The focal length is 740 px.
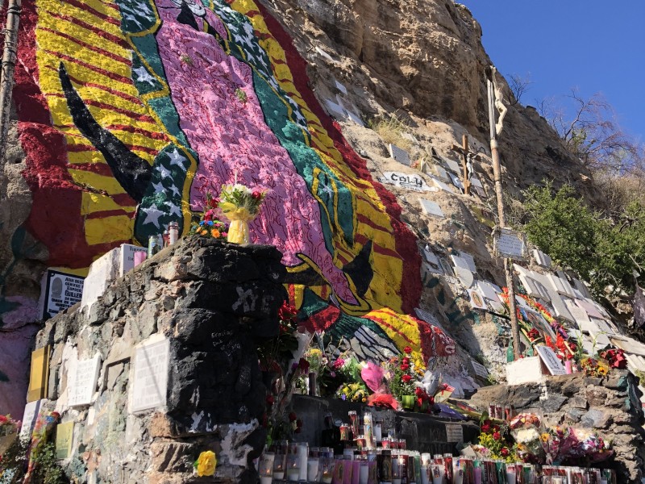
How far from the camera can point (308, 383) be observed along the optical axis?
725 cm

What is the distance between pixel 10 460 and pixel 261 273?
3006 mm

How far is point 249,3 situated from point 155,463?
1585 centimetres

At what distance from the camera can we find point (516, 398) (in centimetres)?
974

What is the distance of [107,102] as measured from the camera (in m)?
12.2

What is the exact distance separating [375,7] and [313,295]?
14544mm

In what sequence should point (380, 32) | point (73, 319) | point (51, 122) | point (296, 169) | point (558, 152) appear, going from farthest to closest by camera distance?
1. point (558, 152)
2. point (380, 32)
3. point (296, 169)
4. point (51, 122)
5. point (73, 319)

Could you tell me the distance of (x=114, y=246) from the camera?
32.9 feet

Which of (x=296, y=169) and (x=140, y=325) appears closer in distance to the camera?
(x=140, y=325)

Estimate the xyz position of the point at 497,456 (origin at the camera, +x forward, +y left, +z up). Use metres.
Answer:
(8.10, -1.93, -2.36)

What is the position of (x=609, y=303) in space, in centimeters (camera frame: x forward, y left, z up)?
(2092, -817, -175)

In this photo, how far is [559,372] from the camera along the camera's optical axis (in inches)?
391

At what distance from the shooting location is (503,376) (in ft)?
44.0

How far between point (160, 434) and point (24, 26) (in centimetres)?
996

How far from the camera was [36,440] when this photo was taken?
20.9 feet

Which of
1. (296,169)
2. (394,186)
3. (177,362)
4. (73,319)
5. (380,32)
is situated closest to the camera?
(177,362)

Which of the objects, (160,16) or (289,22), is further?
(289,22)

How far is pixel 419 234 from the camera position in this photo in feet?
53.9

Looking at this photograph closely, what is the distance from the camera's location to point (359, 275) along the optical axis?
1386 cm

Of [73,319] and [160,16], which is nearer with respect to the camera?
[73,319]

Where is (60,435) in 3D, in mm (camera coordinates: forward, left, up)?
(6176, 2203, -1621)

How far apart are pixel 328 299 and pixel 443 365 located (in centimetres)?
223

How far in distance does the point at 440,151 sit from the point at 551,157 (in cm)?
823
